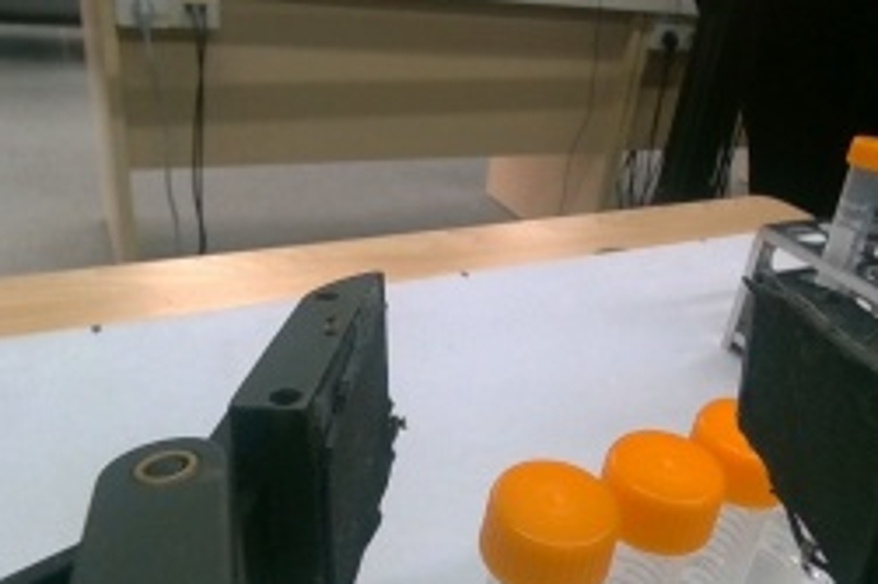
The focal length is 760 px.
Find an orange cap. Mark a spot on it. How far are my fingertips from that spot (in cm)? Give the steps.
Where the fingertips would meet: at (556, 334), depth: about 11.2 cm
Orange cap: at (547, 533), depth: about 11.3 cm
Forward = object depth - fingertip depth = 11.3 - 11.2 = 0.1 cm
Right of the fingertips: about -0.1 cm
Down from the fingertips: about 2.9 cm
Total distance = sqrt(forward^2 + right^2 + down^2) = sqrt(0.1^2 + (-0.1)^2 + 2.9^2) = 2.9 cm
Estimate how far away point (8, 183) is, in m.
2.154
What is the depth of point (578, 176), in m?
1.897
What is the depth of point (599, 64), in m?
1.760
